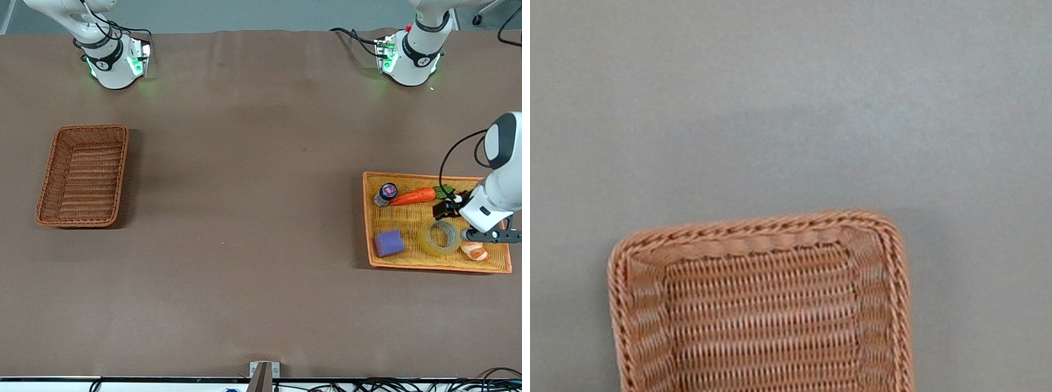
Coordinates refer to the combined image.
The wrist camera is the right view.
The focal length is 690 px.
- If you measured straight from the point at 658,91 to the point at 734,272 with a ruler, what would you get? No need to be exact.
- Straight-line distance, the point at 658,91 to the point at 734,272: 174 mm.
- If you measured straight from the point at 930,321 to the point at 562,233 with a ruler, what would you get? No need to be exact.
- Straight-line distance, the point at 930,321 to the point at 562,233: 344 mm.
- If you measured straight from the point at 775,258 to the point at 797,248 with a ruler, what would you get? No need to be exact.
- Straight-line distance, the point at 775,258 to the point at 797,248: 21 mm.
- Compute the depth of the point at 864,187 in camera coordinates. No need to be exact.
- The depth of the point at 864,187 is 619 mm.
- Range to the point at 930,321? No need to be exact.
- The camera's distance to the point at 930,321 comes out to 623 mm.
